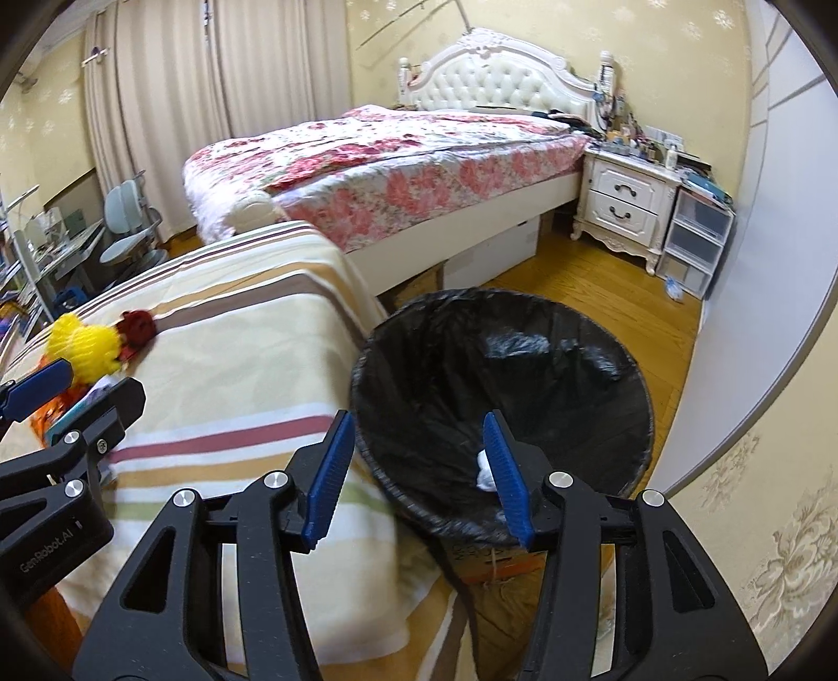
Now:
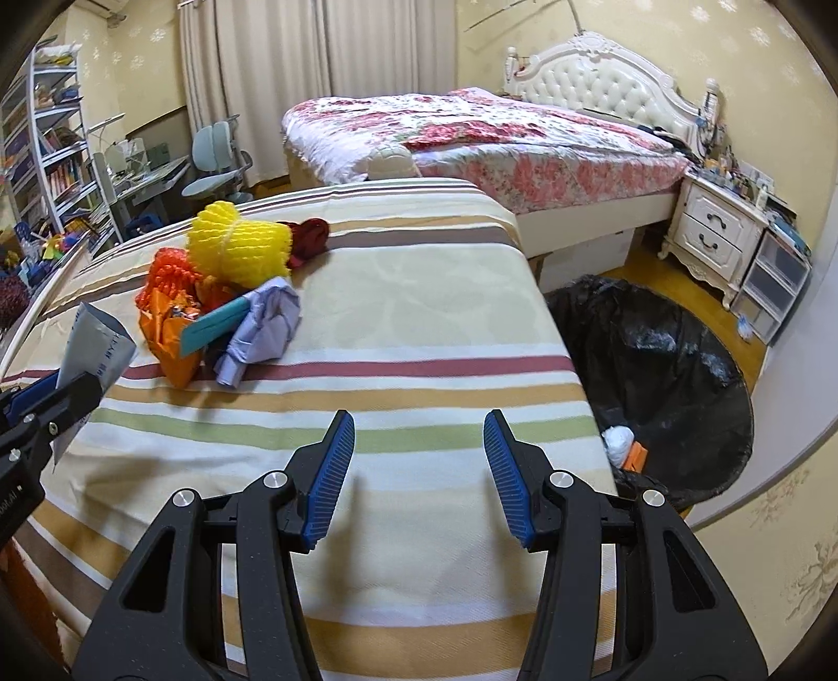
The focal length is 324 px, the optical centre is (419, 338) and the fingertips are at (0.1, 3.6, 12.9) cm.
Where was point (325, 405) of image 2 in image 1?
[136, 482]
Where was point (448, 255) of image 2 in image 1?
[241, 321]
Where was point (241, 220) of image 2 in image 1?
[79, 328]
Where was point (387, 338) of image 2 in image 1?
[175, 419]
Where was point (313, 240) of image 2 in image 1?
[137, 331]
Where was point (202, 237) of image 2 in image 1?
[54, 350]
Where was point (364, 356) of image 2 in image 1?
[158, 438]
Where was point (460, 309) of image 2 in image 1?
[235, 381]
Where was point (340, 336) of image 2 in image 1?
[147, 421]
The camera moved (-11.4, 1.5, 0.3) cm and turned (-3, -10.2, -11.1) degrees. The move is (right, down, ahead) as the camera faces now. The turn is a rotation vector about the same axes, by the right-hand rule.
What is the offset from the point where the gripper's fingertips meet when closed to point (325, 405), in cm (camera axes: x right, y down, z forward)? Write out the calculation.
Match in image 1: (136, 482)
Lens distortion: too large to triangulate
Estimated depth ≈ 15.2 cm
Right of the camera ≈ -4.6 cm
Down from the camera ≈ 3.3 cm
Offset = (right, down, depth) - fingertips = (-4.6, 3.3, 15.2) - (0.1, 3.6, 12.9) = (-4.7, -0.3, 2.3) cm
Would closing now pinch that exact spot? no
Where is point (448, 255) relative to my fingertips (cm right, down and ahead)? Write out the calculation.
Match in image 1: (241, 321)
Lens distortion: too large to triangulate
Estimated depth ≈ 24.6 cm
Right of the camera = (x - centre x) × depth / focal length = (448 - 419) × 24.6 / 324 = 2.2 cm
Down from the camera = (y - centre y) × depth / focal length = (255 - 338) × 24.6 / 324 = -6.3 cm
Offset = (right, down, depth) - fingertips = (2.2, -6.3, 24.6) - (0.1, 3.6, 12.9) = (2.1, -9.9, 11.7) cm
Would closing now pinch that exact spot? no
